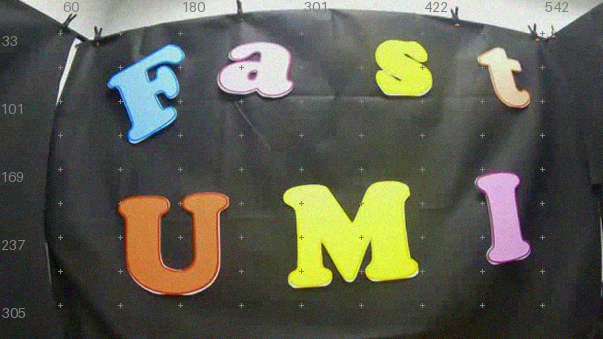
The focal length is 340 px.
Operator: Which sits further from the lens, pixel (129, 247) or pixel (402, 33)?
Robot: pixel (402, 33)
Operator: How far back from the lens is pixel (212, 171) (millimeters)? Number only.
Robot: 857
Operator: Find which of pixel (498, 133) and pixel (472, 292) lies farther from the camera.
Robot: pixel (498, 133)
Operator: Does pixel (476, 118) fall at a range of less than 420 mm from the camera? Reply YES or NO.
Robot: NO.
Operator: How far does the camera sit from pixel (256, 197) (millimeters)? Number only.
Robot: 837
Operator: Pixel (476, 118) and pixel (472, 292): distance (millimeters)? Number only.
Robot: 562
